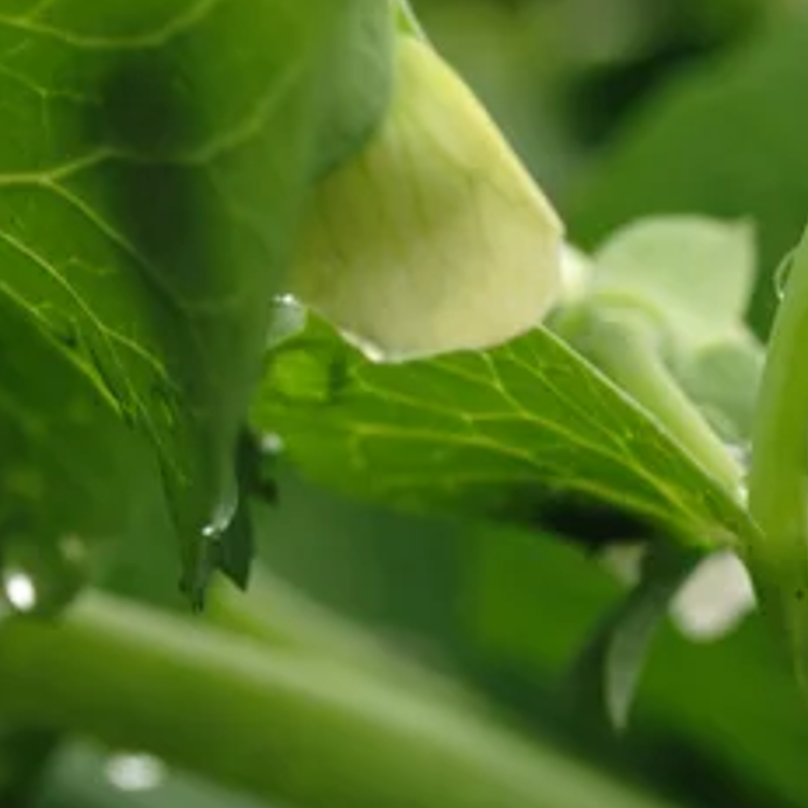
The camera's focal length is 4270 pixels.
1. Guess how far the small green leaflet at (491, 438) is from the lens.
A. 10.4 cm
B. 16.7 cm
B
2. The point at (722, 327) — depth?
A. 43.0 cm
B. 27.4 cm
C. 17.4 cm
C
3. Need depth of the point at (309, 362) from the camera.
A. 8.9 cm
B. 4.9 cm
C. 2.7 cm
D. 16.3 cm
D
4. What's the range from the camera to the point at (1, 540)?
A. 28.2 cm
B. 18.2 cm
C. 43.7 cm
B
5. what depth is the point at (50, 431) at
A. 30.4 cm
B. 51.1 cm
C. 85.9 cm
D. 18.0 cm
D
